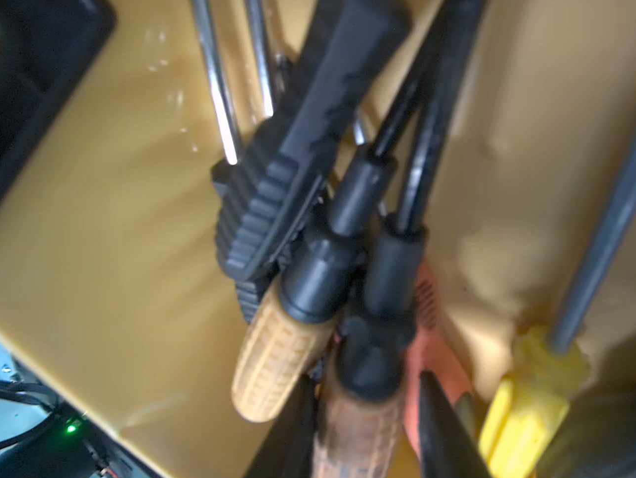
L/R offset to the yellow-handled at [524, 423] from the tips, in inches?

right: 1.8

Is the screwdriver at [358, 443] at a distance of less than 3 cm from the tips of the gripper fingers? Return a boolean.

True

